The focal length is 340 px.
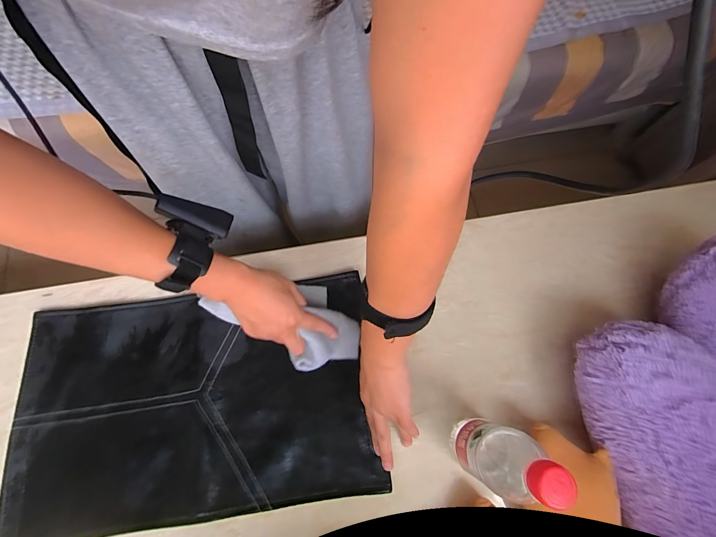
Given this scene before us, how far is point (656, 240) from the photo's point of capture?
1.691ft

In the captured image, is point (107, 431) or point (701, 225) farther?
point (701, 225)

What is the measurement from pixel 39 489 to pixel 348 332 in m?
0.407

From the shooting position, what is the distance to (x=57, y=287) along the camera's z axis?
47.0 cm

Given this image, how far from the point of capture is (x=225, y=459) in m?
0.401

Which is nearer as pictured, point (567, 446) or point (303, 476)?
point (567, 446)

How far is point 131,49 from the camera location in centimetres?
29.6

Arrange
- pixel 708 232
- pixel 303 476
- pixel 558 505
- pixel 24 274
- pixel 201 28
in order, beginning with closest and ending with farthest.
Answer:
pixel 201 28
pixel 558 505
pixel 303 476
pixel 708 232
pixel 24 274

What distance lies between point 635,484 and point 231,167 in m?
0.595

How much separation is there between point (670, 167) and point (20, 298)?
5.026 feet

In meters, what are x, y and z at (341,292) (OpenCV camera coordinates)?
(-0.023, 0.034, 0.467)

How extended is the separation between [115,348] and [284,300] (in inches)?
9.91

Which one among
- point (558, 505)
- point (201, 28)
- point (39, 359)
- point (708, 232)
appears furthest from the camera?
point (708, 232)

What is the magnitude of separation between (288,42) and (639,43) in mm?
1154

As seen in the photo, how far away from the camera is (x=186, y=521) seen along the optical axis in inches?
15.08

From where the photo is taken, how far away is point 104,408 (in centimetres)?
41.6

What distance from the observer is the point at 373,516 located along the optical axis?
1.281 feet

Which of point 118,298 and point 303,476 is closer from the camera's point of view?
point 303,476

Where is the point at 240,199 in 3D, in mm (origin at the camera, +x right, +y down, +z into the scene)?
(-198, -116, 568)

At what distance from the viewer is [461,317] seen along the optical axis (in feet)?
1.516

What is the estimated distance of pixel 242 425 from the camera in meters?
0.413

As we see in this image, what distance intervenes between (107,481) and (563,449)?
0.522 m

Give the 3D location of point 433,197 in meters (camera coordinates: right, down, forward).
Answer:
(0.038, -0.035, 0.166)
